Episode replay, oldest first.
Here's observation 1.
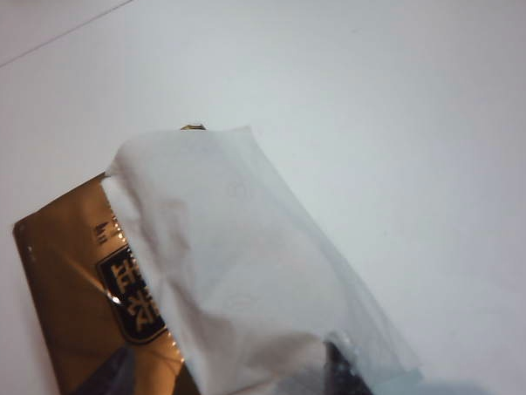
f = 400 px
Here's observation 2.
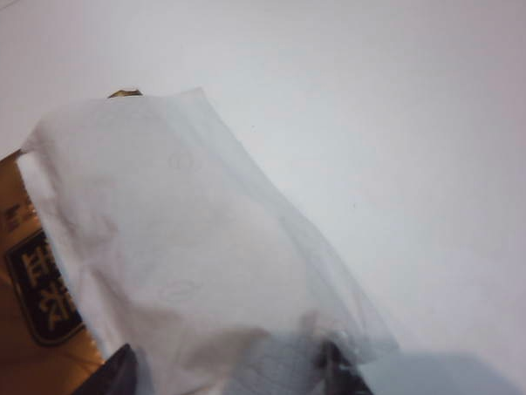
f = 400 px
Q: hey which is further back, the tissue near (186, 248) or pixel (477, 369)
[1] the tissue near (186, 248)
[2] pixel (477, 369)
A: 2
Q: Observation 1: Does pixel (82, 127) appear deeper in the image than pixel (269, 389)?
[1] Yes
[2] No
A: 1
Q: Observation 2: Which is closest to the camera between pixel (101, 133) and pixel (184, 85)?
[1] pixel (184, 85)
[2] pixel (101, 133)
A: 2
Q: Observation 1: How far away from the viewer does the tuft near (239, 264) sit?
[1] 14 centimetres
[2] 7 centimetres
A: 1
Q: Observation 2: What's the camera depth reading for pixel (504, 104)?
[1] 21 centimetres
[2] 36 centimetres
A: 1
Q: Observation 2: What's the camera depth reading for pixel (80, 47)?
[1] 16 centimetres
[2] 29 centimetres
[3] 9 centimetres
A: 2
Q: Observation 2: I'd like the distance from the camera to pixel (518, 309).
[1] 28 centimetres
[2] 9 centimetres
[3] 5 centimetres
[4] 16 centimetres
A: 4
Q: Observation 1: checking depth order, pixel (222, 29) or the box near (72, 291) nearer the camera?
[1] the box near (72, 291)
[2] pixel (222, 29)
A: 1
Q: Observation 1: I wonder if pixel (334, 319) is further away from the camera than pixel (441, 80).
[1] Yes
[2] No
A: 2
